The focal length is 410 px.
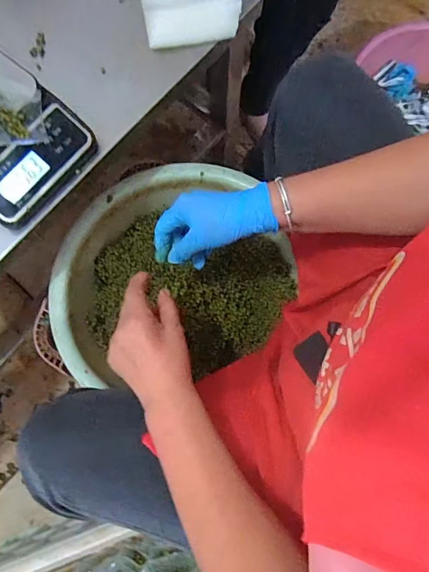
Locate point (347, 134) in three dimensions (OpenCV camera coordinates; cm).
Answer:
(16.7, -19.0, 54.0)

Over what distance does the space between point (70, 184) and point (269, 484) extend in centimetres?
40.3

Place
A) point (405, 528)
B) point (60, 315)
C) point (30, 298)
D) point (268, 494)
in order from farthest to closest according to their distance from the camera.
point (30, 298), point (60, 315), point (268, 494), point (405, 528)

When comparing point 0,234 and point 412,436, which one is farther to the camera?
point 0,234

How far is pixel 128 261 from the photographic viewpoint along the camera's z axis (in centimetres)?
63.2

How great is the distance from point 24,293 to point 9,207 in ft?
1.641

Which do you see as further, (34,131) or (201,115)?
(201,115)

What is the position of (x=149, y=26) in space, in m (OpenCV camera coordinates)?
(-0.082, -0.319, 0.525)

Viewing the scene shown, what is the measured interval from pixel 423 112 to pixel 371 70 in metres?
0.163

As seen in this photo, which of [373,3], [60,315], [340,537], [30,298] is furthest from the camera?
[373,3]

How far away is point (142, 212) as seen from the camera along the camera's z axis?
66.6 cm

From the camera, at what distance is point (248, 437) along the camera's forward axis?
40.3cm

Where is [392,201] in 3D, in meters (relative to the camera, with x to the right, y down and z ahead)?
(0.165, -0.077, 0.394)

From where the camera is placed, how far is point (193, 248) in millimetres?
455

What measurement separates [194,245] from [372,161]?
0.195 meters

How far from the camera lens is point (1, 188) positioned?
0.461 meters

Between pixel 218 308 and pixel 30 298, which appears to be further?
pixel 30 298

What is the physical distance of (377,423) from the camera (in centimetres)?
21.5

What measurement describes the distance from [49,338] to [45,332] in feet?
0.034

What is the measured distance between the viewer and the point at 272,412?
43.0 cm

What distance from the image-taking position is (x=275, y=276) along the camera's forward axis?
0.641m

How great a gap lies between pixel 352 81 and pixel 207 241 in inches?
10.51

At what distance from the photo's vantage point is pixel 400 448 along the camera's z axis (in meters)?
0.199
